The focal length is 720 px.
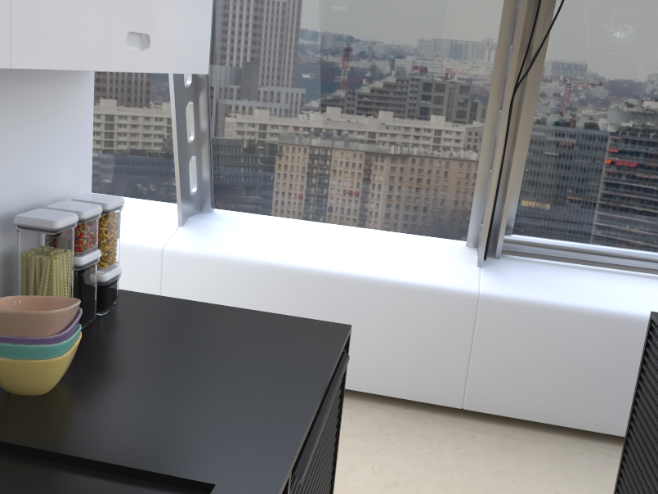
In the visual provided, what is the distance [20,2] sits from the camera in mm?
1107

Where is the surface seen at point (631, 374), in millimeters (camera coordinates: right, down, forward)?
(1351, 567, 3300)

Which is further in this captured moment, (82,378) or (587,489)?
(587,489)

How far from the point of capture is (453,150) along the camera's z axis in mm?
3587

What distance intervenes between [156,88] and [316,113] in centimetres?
86

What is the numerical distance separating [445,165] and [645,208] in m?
0.97

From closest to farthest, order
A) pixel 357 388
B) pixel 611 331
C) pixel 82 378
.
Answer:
pixel 82 378 < pixel 611 331 < pixel 357 388

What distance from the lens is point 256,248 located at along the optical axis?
3593mm

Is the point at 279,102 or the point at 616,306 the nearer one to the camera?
the point at 616,306

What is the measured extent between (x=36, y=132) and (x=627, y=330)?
2.60 meters

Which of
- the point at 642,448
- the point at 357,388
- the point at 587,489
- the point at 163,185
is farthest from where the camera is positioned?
the point at 163,185

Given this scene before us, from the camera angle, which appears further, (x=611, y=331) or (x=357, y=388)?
(x=357, y=388)

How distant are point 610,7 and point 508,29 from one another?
0.42 metres

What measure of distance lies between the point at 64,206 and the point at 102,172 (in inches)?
92.7

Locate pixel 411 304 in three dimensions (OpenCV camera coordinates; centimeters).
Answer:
(38, 27, 341)

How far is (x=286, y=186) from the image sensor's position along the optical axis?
386cm

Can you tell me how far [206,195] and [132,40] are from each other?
95.5 inches

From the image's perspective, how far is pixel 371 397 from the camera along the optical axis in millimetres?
3629

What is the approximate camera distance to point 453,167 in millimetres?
3631

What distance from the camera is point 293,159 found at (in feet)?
12.4

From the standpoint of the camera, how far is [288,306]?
3516mm

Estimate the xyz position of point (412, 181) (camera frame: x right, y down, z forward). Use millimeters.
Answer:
(425, -332, 3711)

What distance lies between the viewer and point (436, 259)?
3.57 meters
